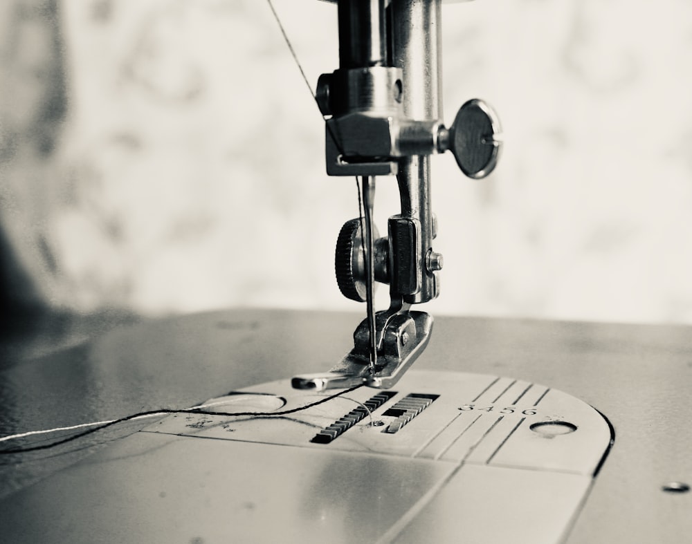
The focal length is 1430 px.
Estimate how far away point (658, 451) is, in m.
0.192
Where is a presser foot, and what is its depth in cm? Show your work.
Position in the image: (390, 353)
Endpoints: (293, 388), (432, 321)
Size in the image = sqrt((432 - 293)^2 + (388 - 321)^2) = 154 px
Physical size ≈ 2.2 cm
Depth = focal length * physical size / size in the image = 1430 * 2.2 / 154 = 20.4 cm
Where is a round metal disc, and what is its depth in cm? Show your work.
Position in the image: (475, 139)
Endpoints: (475, 99), (477, 178)
Size in the image = sqrt((477 - 475)^2 + (178 - 99)^2) = 79 px
Physical size ≈ 1.1 cm
Depth = focal length * physical size / size in the image = 1430 * 1.1 / 79 = 19.9 cm
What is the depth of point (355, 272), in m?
0.207
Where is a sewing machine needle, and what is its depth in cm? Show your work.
Position in the image: (370, 263)
Endpoints: (367, 175), (373, 373)
Size in the image = sqrt((373 - 367)^2 + (373 - 175)^2) = 198 px
Physical size ≈ 2.8 cm
Depth = focal length * physical size / size in the image = 1430 * 2.8 / 198 = 20.2 cm
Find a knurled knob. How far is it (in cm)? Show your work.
Position in the image: (351, 262)
Endpoints: (348, 221), (353, 299)
Size in the image = sqrt((353 - 348)^2 + (299 - 221)^2) = 78 px
Physical size ≈ 1.1 cm
Depth = focal length * physical size / size in the image = 1430 * 1.1 / 78 = 20.2 cm
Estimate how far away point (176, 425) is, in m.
0.210
